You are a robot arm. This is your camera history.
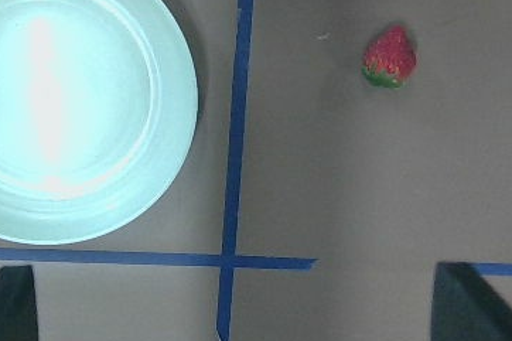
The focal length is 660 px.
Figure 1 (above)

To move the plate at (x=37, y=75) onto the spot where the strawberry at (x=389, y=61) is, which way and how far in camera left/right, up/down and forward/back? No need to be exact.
0.22 meters to the right, 0.01 meters up and 0.02 meters back
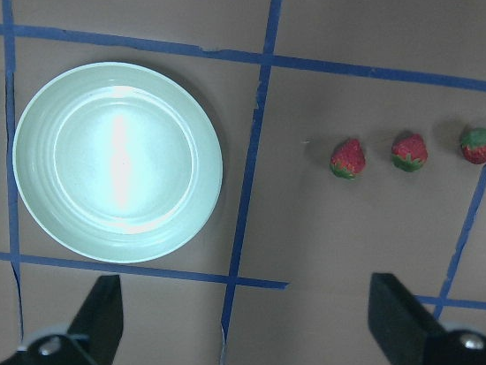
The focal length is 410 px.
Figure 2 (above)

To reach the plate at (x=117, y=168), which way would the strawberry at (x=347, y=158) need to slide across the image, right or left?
left
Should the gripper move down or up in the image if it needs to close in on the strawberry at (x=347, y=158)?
up
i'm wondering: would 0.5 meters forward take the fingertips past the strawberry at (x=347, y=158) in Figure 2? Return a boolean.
true
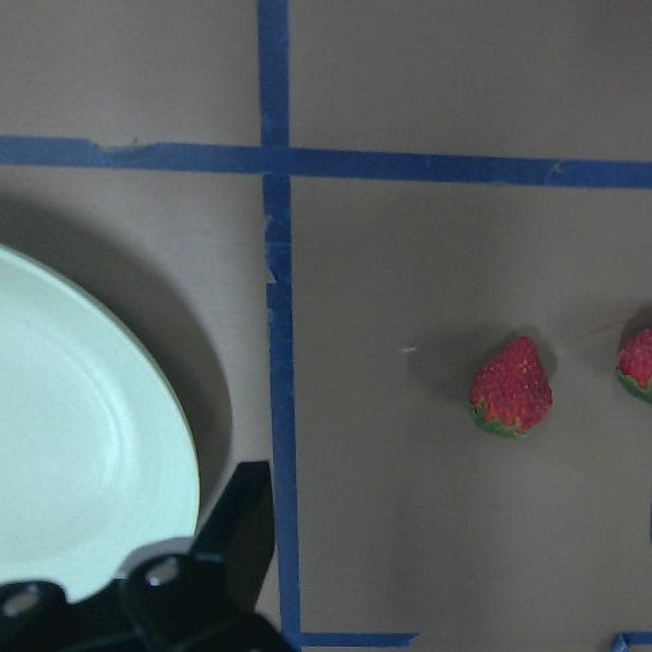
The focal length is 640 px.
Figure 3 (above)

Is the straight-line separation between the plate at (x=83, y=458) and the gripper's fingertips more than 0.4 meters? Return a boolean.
false
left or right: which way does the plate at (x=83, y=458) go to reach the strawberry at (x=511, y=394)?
right
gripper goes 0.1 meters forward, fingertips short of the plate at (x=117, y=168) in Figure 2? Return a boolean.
true
